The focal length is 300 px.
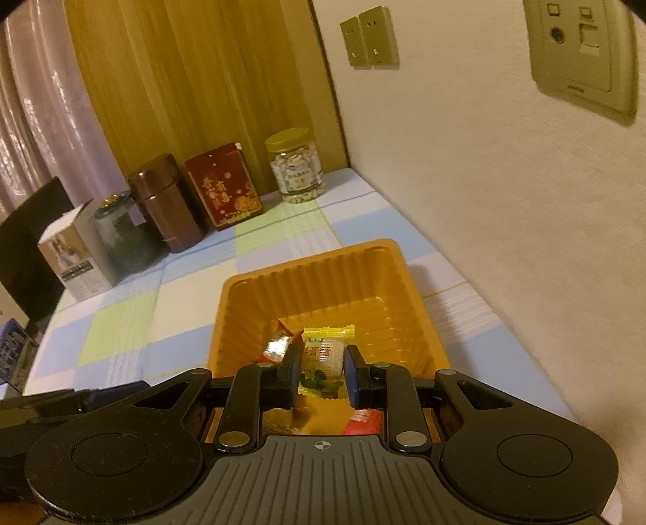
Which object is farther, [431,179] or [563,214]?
[431,179]

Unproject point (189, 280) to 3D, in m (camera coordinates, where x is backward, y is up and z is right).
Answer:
(-0.504, 0.001, -0.232)

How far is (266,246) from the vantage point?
51.4 cm

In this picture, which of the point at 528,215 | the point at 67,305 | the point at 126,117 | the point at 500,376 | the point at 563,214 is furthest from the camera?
the point at 67,305

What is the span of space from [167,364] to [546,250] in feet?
1.492

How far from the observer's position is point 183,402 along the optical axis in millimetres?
69

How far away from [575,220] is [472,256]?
0.168 meters

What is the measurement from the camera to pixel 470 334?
0.972 feet

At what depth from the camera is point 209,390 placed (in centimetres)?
8.3

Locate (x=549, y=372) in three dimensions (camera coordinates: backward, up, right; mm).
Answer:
(-226, -91, 225)

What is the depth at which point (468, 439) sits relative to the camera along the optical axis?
54 millimetres

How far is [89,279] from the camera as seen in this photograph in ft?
1.733

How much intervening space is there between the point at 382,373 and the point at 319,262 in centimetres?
25.7

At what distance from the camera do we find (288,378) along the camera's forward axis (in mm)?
96

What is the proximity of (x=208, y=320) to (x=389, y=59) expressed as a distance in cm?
43.3

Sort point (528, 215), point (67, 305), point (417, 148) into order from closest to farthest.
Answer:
point (528, 215)
point (417, 148)
point (67, 305)

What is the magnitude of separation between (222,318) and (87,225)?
1.501ft

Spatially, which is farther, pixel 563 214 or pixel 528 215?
pixel 528 215

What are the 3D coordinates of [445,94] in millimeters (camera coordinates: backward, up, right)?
(-247, 189, 127)

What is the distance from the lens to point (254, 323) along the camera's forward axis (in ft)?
1.189

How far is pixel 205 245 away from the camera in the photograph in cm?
57.6

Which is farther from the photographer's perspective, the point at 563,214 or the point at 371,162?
the point at 371,162

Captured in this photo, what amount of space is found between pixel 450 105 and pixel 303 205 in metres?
0.380
